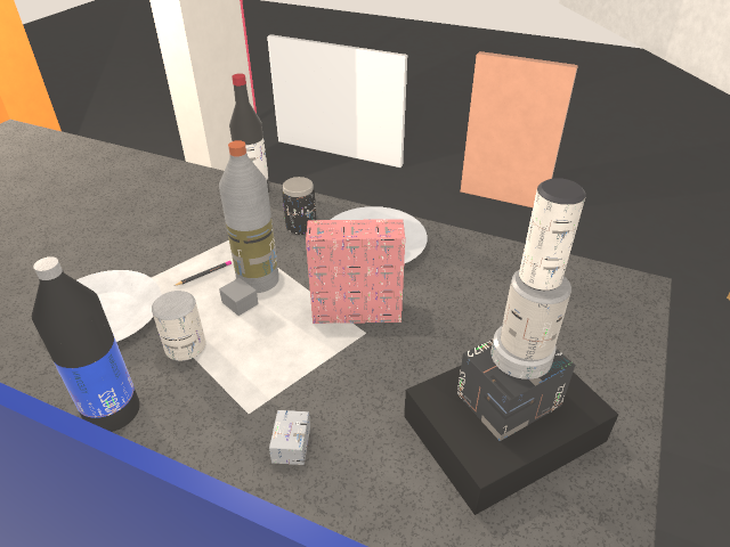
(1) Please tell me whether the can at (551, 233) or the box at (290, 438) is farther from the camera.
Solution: box
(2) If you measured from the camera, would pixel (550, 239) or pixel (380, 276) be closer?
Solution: pixel (550, 239)
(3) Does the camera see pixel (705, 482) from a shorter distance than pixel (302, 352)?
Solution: Nope
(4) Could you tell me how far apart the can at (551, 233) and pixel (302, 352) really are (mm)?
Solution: 548
